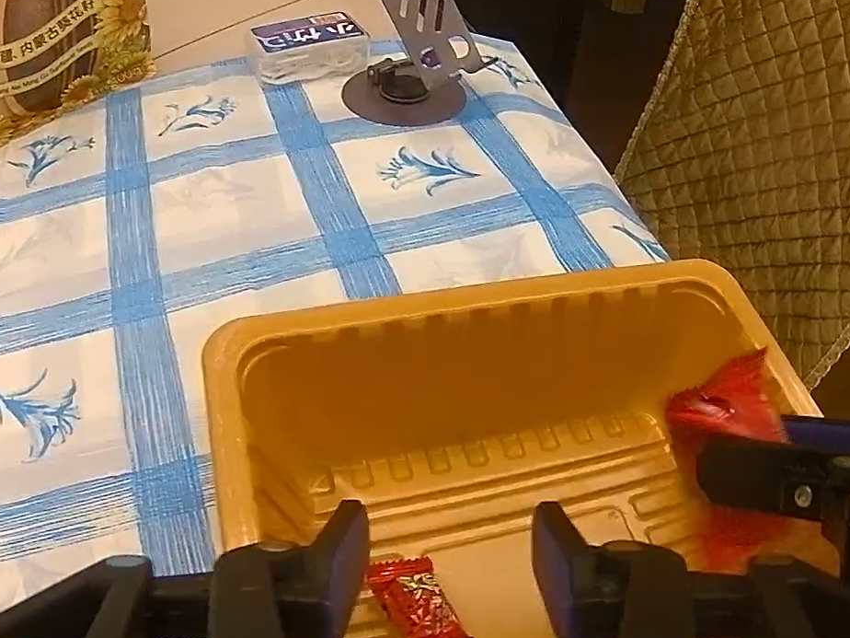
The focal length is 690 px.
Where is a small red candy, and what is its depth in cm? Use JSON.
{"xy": [420, 604], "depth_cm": 22.7}
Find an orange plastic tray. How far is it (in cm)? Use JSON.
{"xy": [434, 309], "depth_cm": 24.9}
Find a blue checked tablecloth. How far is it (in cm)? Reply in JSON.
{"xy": [11, 282], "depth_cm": 32.5}
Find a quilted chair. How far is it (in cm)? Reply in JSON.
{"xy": [839, 116], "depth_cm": 60.6}
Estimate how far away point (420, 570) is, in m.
0.237
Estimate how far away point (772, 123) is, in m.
0.685
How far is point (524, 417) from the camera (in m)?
0.291
